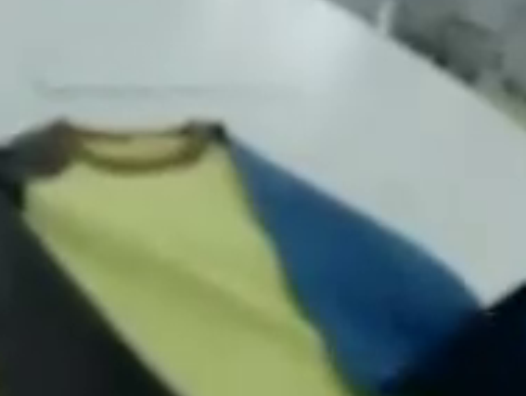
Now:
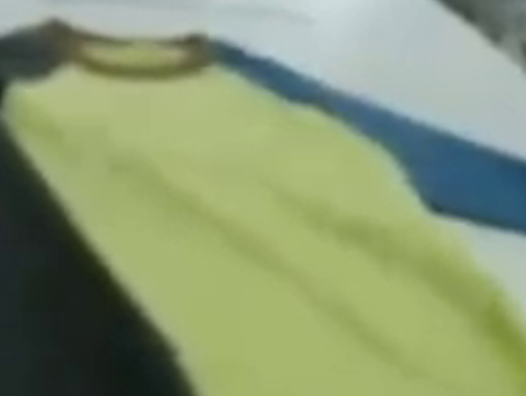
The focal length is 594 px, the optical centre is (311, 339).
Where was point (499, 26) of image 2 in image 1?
[476, 66]
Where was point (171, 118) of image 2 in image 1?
[183, 209]
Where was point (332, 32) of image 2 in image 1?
[321, 102]
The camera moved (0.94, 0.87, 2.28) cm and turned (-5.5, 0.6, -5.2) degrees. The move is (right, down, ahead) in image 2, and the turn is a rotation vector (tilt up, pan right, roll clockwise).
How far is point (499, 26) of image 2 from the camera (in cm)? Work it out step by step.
Match in image 1: (476, 66)
Lens distortion: too large to triangulate
Estimated depth ~ 287.2 cm
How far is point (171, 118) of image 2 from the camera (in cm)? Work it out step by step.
Match in image 1: (183, 209)
Lens distortion: too large to triangulate
Estimated depth ~ 34.7 cm
